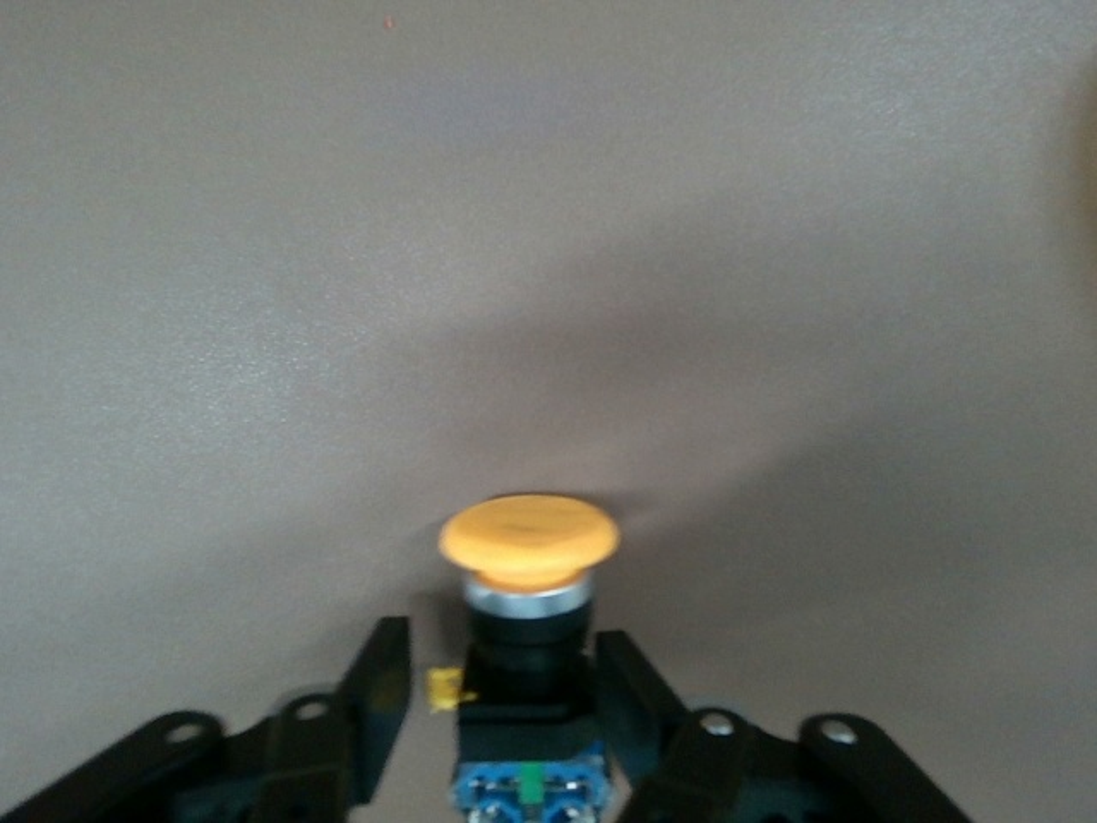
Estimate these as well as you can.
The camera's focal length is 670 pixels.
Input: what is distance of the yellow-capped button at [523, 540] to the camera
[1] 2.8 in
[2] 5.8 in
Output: [2] 5.8 in
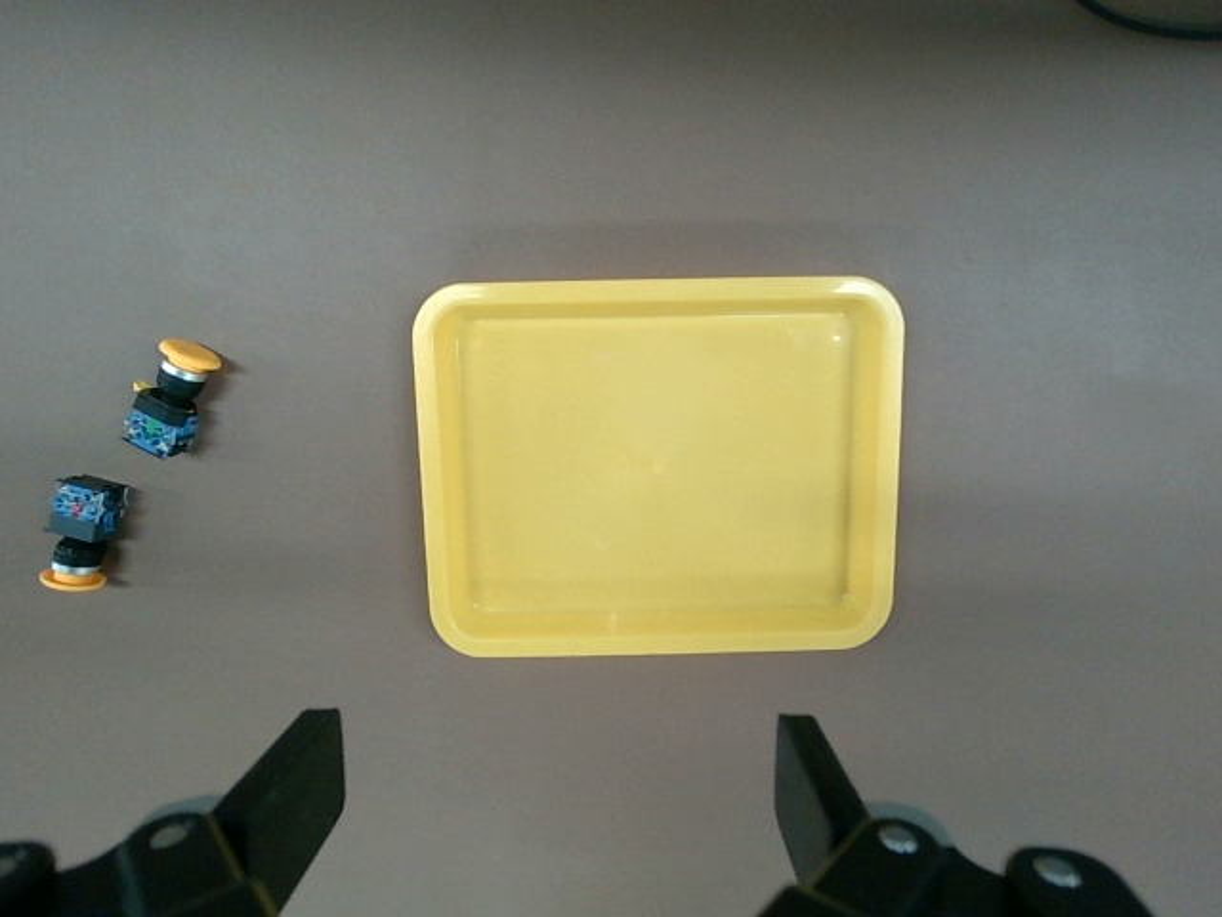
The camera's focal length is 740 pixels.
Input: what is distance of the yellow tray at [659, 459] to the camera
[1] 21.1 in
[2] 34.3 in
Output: [1] 21.1 in
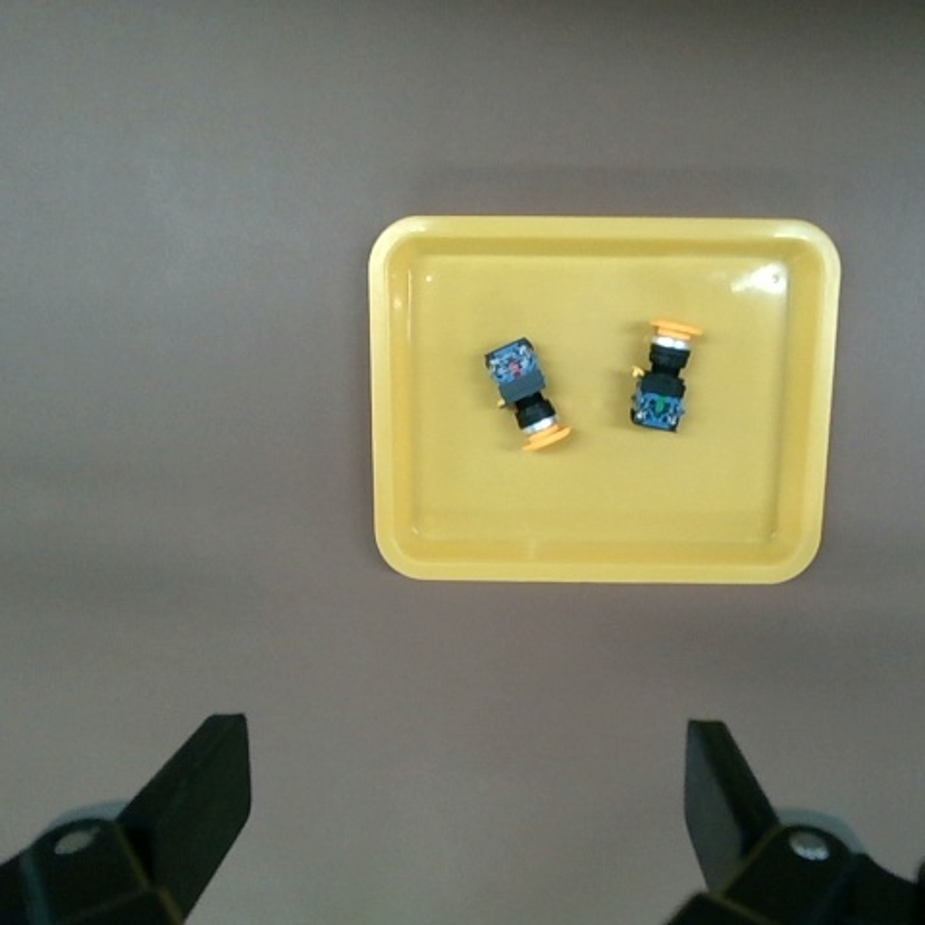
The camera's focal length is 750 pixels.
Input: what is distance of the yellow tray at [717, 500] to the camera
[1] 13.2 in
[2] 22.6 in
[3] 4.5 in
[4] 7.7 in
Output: [2] 22.6 in
